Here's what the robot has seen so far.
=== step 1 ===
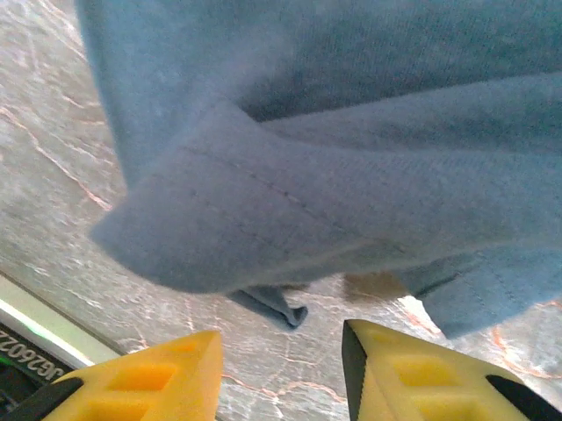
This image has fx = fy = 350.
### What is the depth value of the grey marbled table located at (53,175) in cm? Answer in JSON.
{"estimate_cm": 10.3}

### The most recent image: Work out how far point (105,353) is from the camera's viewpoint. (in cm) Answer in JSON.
{"estimate_cm": 13.5}

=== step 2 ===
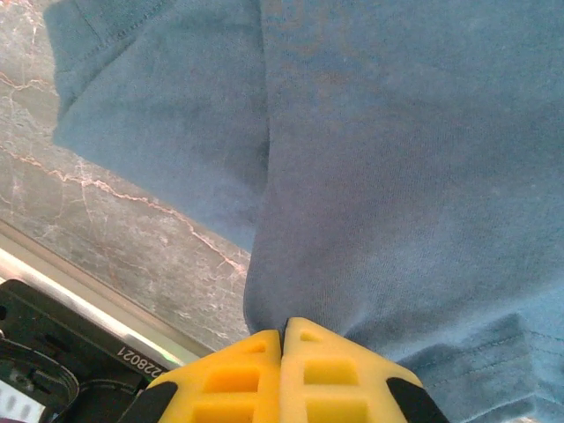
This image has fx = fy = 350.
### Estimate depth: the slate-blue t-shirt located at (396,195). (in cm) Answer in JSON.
{"estimate_cm": 12.3}

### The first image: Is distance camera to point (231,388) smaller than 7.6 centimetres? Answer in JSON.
{"estimate": false}

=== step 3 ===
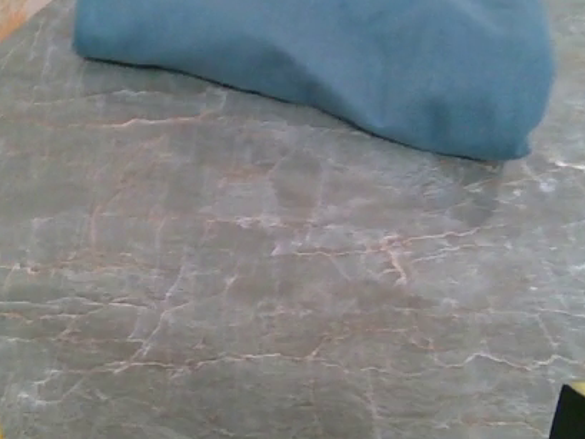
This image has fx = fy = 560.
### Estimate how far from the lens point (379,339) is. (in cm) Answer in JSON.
{"estimate_cm": 19.7}

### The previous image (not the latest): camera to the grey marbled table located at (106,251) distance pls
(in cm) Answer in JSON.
{"estimate_cm": 17.1}

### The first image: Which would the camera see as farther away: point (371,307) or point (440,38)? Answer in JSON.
{"estimate": "point (371,307)"}

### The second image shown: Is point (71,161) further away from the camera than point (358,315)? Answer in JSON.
{"estimate": true}

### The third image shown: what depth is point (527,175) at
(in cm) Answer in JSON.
{"estimate_cm": 25.4}

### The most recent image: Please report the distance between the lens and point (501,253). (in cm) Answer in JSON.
{"estimate_cm": 22.5}

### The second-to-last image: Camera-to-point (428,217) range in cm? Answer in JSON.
{"estimate_cm": 12.3}

